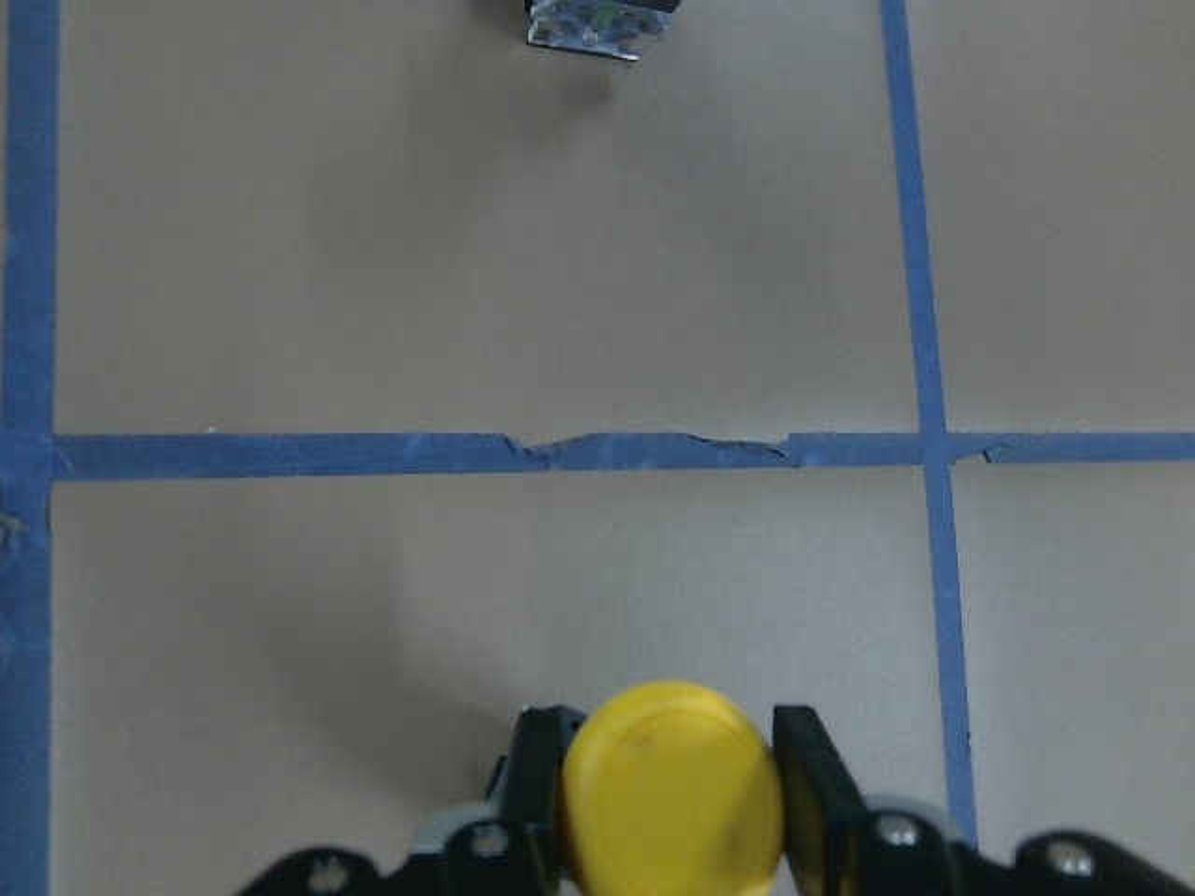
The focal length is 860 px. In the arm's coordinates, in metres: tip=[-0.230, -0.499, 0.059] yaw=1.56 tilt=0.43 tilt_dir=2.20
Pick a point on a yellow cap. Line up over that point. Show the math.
Yellow cap: pixel (674, 812)
Going straight down, the gripper lands at: (666, 766)
Error right in the picture ≈ -0.010 m
Error up in the picture ≈ -0.002 m
Picture right, in the arm's axes = (cos(yaw), sin(yaw)) = (cos(1.56), sin(1.56)) = (0.011, 1.000)
Picture up, in the arm's axes = (-sin(yaw), cos(yaw)) = (-1.000, 0.011)
Move = error right · picture right + error up · picture up = -0.010 · (0.011, 1.000) + (-0.002) · (-1.000, 0.011) = (0.002, -0.010) m
Goal = tip + move = (-0.230, -0.499) + (0.002, -0.010) = (-0.228, -0.509) m
Length of the move = √(0.002² + (-0.010)²) = 0.010 m
Lined up already (within 0.02 m)? 0.010 < 0.02, so yes
